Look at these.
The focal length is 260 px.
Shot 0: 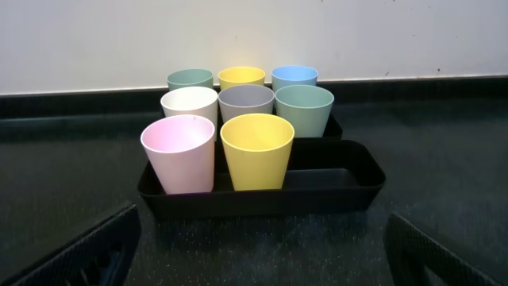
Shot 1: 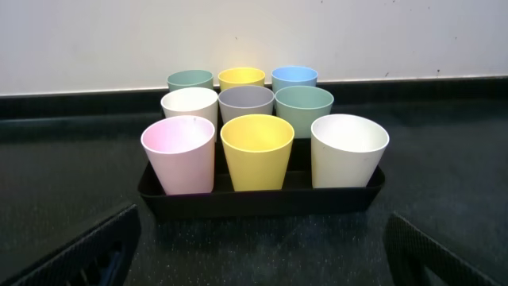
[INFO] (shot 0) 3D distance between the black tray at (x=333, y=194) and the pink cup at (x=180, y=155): 16 centimeters
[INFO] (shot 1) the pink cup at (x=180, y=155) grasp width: 7 centimeters
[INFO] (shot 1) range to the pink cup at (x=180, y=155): 24 centimeters
